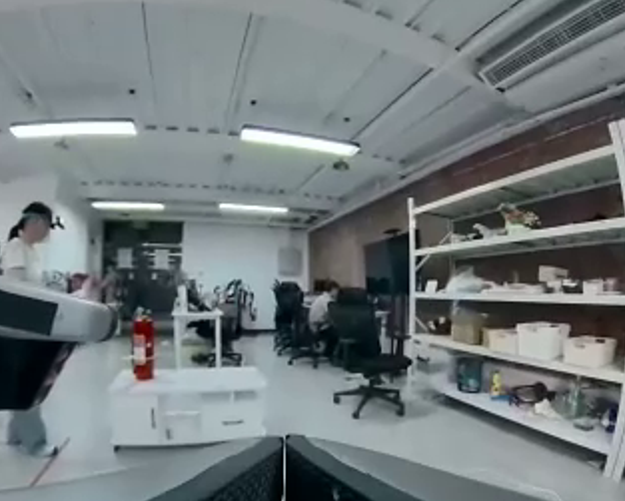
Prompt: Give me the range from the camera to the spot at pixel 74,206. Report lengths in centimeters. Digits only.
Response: 424.3

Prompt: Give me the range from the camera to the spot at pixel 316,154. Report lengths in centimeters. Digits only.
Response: 408.3

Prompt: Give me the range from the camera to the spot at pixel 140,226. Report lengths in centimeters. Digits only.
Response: 539.8

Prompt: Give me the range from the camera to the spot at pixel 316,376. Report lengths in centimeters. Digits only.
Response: 340.7

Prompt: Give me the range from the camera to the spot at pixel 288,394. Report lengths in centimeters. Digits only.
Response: 273.5

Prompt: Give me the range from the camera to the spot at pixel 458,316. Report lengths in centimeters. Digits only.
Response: 240.0

